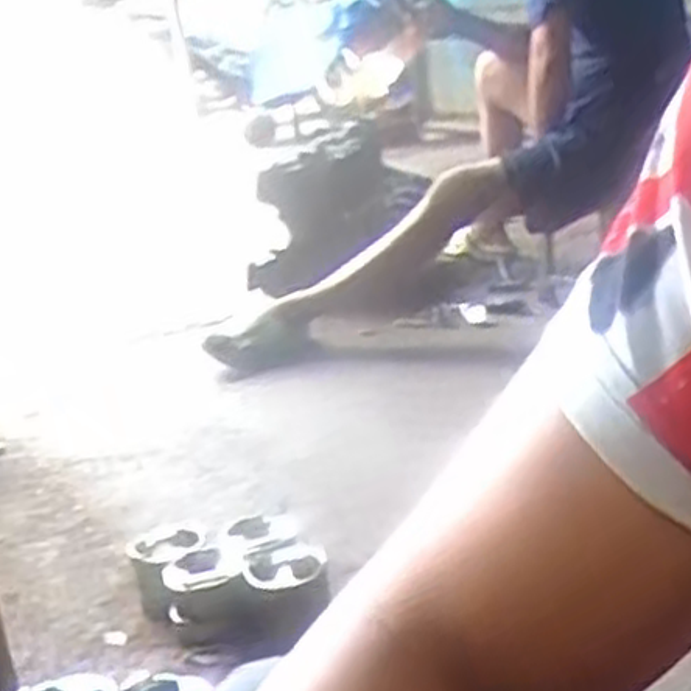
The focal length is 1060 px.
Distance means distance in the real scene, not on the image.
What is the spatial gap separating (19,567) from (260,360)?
0.768m

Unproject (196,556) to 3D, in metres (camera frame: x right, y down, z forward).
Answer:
(-0.173, 0.245, 1.225)

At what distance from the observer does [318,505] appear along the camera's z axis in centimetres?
144.2

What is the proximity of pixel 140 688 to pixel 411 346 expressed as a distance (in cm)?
120.5

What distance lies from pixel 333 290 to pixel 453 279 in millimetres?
630

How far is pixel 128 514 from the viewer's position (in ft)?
5.123

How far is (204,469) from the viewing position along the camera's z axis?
1.679 metres

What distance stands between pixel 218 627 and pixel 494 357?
946 millimetres

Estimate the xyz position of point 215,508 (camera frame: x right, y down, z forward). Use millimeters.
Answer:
(-189, 237, 1539)

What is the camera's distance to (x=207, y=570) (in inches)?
47.13

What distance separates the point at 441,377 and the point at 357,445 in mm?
285

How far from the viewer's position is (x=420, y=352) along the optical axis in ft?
6.819

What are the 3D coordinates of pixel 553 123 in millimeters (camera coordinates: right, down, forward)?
(389, -414, 2012)

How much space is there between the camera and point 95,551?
1.459 meters

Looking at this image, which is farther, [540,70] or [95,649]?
[540,70]

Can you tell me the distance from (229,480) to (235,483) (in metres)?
0.020

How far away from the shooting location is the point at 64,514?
158.0cm

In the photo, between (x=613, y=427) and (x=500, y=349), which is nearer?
(x=613, y=427)

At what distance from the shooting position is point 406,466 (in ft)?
5.237

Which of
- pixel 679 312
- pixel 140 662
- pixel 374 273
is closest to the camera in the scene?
pixel 679 312

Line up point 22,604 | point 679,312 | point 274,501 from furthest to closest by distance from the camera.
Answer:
point 274,501, point 22,604, point 679,312

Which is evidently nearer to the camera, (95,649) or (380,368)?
(95,649)

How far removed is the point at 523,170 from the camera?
1907mm
